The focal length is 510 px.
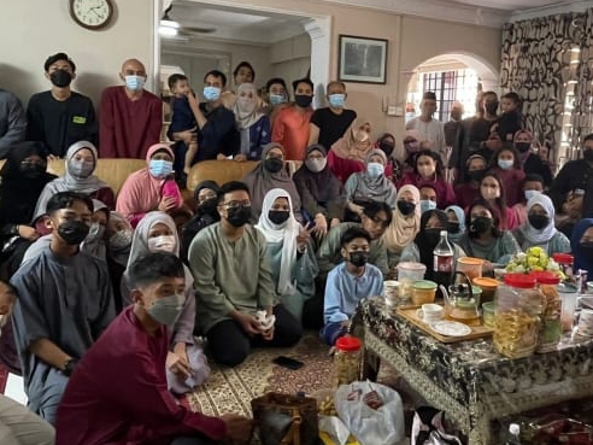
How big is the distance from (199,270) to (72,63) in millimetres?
2337

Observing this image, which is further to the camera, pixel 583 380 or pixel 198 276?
pixel 198 276

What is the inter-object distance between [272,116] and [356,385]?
140 inches

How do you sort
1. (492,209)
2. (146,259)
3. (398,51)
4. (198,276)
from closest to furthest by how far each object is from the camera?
(146,259), (198,276), (492,209), (398,51)

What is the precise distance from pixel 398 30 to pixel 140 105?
125 inches

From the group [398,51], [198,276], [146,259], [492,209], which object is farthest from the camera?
[398,51]

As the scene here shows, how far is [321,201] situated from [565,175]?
243 centimetres

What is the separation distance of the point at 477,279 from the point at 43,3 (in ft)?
13.3

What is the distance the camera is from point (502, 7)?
246 inches

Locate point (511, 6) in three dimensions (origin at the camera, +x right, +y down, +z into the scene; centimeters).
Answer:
(255, -258, 617)

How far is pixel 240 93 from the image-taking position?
485 centimetres

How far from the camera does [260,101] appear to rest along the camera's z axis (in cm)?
521

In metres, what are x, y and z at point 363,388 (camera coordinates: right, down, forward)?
(0.28, 0.70, 2.18)

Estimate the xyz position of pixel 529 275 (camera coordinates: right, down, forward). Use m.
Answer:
(0.83, 0.19, 1.89)

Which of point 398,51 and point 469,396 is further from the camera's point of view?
point 398,51

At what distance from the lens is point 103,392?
1.70 m

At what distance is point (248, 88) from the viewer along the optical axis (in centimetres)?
487

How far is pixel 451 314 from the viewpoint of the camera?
6.95 feet

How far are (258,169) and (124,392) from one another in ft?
8.42

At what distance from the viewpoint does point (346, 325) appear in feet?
9.66

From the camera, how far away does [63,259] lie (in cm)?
228

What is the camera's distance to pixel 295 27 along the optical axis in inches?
314
